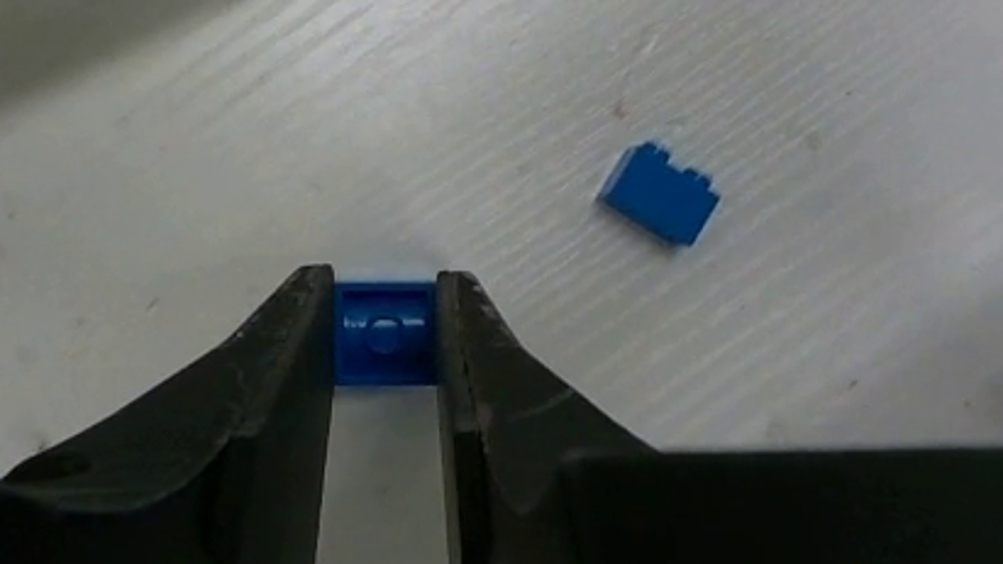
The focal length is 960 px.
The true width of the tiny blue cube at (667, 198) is 1.1 cm.
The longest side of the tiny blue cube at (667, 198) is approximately 1.6 cm.
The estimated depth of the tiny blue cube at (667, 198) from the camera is 15.2 cm.
